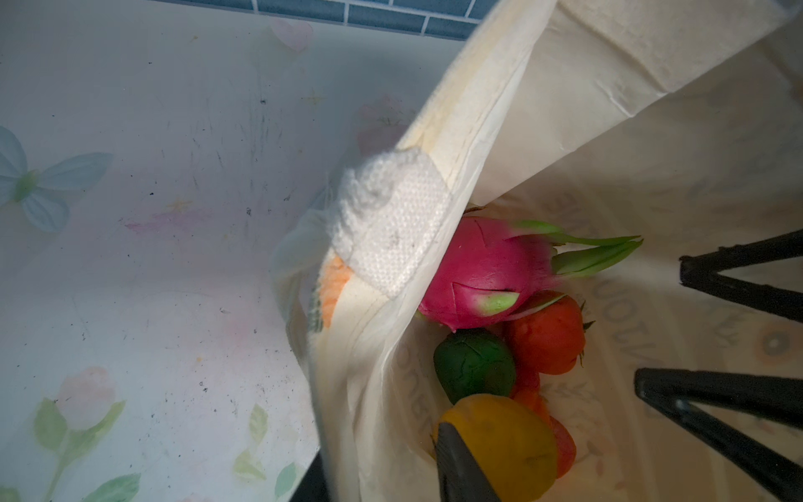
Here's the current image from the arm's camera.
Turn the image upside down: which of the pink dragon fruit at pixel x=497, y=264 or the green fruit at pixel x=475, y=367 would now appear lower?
the pink dragon fruit

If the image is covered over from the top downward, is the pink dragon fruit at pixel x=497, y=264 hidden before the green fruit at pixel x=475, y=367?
yes

